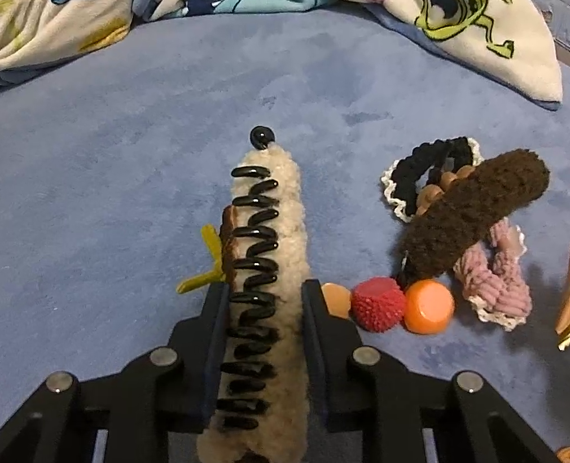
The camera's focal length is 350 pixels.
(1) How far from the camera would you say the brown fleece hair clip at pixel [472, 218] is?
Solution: 146 mm
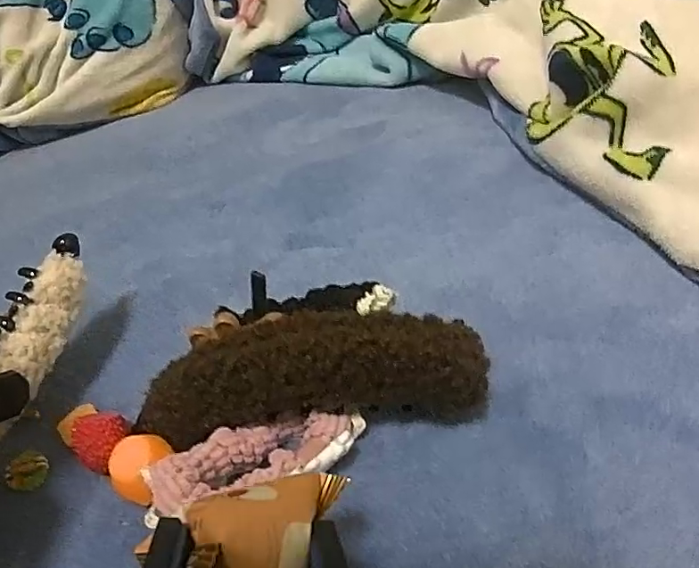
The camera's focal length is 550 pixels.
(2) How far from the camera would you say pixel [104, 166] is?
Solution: 422 mm
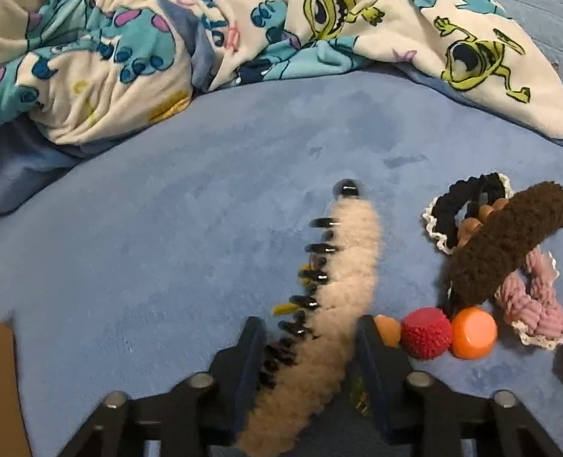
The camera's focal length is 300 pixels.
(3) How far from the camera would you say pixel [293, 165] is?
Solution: 239 mm
